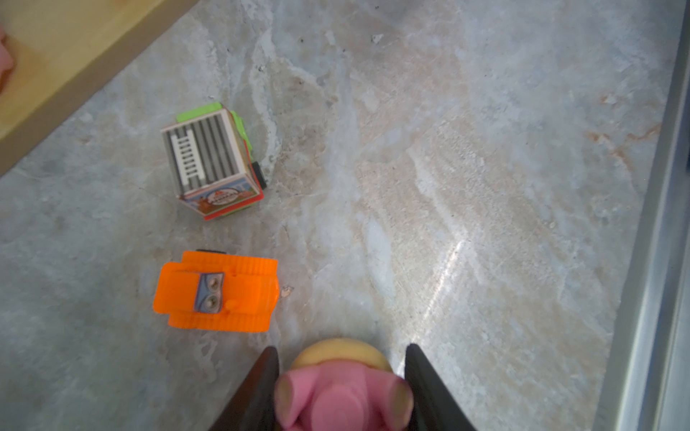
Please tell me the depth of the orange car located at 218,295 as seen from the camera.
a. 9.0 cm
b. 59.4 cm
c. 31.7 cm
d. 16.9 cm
a
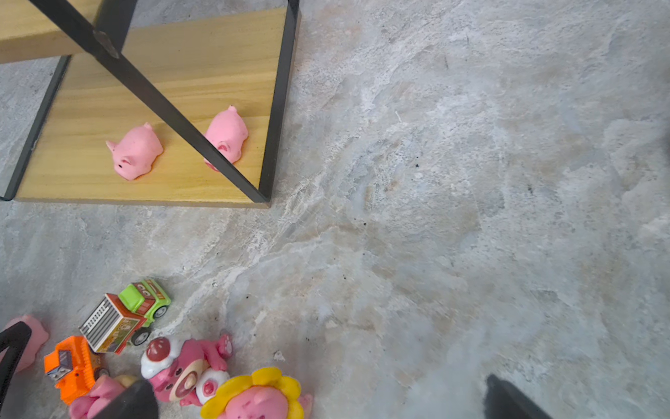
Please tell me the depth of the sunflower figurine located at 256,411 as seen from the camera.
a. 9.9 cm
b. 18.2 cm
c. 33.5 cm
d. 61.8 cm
b
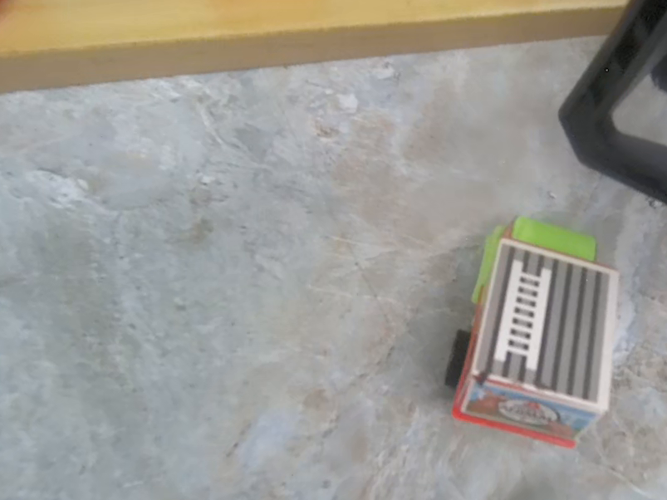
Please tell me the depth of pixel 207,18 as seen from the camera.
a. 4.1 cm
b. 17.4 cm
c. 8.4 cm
b
